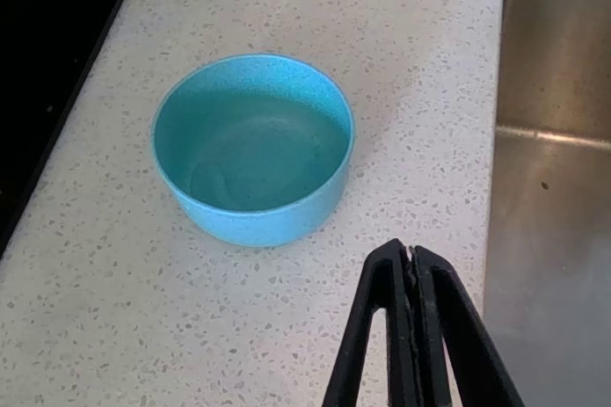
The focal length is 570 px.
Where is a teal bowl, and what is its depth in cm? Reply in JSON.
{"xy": [252, 133], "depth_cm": 38.4}
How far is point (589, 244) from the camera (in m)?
0.529
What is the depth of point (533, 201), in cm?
54.9
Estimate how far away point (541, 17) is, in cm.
48.4
